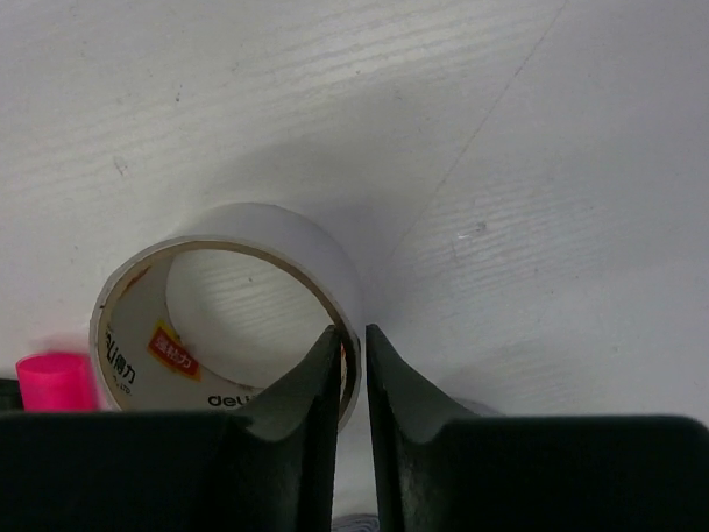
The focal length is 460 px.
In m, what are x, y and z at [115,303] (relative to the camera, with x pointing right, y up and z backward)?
(-0.073, -0.011, -0.140)

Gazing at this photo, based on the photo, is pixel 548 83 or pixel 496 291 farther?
pixel 496 291

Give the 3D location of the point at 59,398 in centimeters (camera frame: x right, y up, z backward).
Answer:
(-12.0, -5.4, -18.5)

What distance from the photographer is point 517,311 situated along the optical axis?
0.587 feet

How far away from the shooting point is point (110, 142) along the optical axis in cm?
16.5

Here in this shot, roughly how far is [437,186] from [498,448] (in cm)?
14.0

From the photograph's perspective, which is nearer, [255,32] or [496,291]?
[255,32]

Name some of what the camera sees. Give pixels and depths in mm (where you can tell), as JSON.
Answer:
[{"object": "tape ring", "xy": [233, 235]}, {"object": "pink marker cap", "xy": [55, 381], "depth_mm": 182}]

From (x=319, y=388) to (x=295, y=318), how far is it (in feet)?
0.31

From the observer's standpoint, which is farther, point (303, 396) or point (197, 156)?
point (197, 156)

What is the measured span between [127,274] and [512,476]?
0.13 m

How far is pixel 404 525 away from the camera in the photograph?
2.57 inches

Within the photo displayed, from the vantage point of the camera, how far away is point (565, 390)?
0.19 metres

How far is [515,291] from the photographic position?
0.18 m

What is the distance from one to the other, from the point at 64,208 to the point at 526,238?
0.17 metres

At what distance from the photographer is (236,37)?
0.15 metres

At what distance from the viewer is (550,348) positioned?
0.18 metres

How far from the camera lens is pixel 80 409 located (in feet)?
0.63
